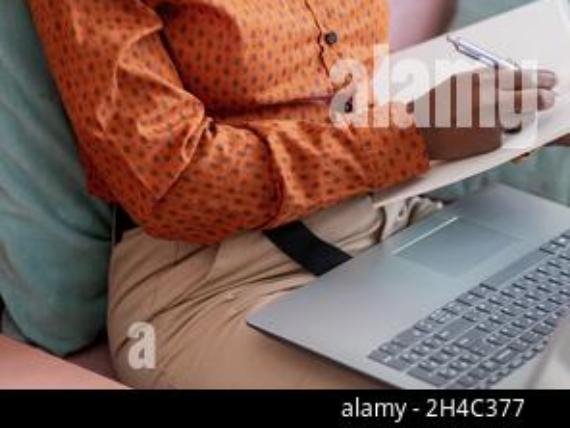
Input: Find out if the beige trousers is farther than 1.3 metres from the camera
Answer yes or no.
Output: yes
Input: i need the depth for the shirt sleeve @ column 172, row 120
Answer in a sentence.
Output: The camera depth at the shirt sleeve @ column 172, row 120 is 1.72 metres.
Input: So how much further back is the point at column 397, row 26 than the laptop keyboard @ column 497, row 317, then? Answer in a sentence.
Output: Seen from the camera, the point at column 397, row 26 lies further off than the laptop keyboard @ column 497, row 317 by about 0.47 metres.
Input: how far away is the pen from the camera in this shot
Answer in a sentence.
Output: From where the picture was taken, the pen is about 1.88 metres away.
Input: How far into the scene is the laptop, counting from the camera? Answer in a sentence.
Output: Relative to the camera, the laptop sits at a depth of 1.83 metres.
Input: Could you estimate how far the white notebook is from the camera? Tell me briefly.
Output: The depth of the white notebook is 1.95 metres.
